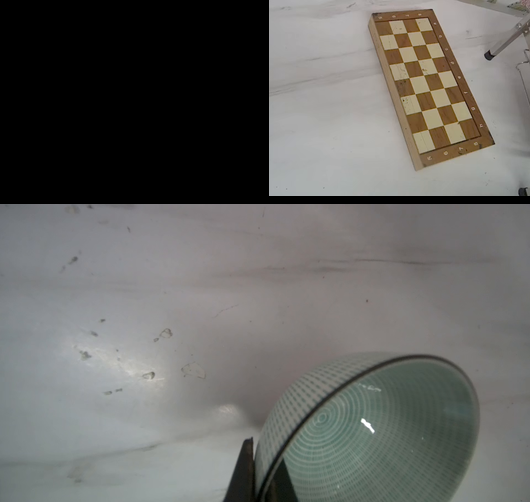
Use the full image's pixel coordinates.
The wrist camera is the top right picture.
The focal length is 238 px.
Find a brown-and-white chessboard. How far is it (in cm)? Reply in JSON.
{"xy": [430, 85], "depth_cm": 36.2}
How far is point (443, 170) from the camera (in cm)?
34.1
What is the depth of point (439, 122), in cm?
33.7
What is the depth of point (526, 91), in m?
0.444
